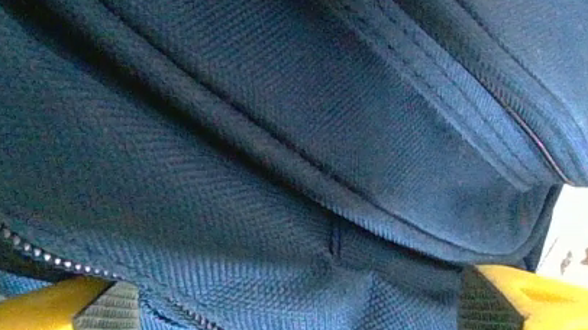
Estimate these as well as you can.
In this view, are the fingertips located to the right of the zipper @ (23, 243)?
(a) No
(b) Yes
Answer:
b
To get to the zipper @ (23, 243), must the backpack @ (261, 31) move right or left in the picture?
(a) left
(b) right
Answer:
a
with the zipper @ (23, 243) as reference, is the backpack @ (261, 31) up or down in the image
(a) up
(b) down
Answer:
a
